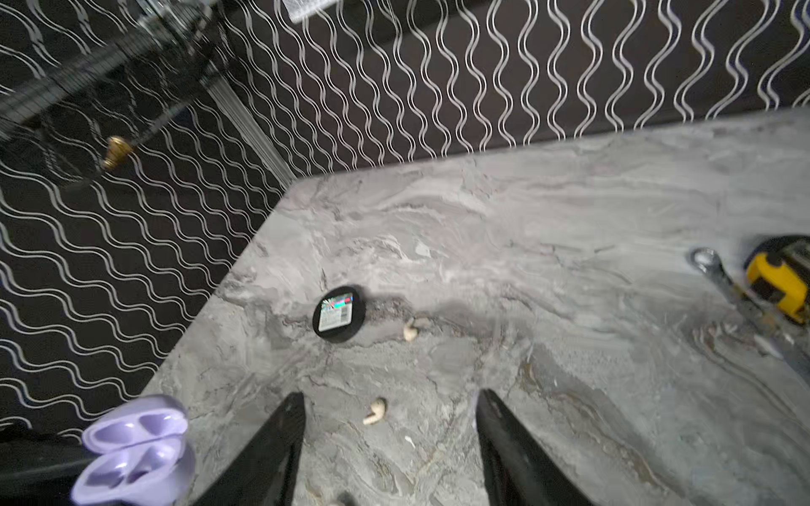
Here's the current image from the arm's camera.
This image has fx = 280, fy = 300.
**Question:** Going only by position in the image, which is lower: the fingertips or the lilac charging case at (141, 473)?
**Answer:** the lilac charging case at (141, 473)

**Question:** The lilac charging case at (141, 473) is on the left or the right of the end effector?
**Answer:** left

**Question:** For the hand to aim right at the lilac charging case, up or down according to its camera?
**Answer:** down

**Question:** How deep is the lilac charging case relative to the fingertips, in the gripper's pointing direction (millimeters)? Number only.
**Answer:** 20

